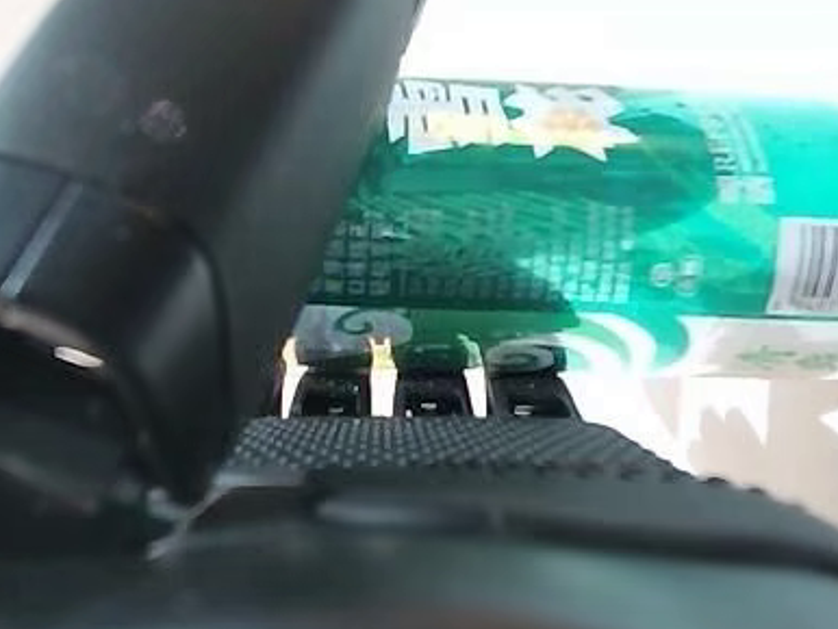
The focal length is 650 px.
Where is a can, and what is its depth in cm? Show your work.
Location: (528, 228)
Edge pixels: (630, 366), (641, 91)
Apparent size = √((641 − 630)² + (366 − 91)²) = 275 px
True size ≈ 5.0 cm
Depth = focal length × true size / apparent size = 650 × 5.0 / 275 = 11.8 cm
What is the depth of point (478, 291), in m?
0.11
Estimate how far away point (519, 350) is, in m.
0.12
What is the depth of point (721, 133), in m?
0.12
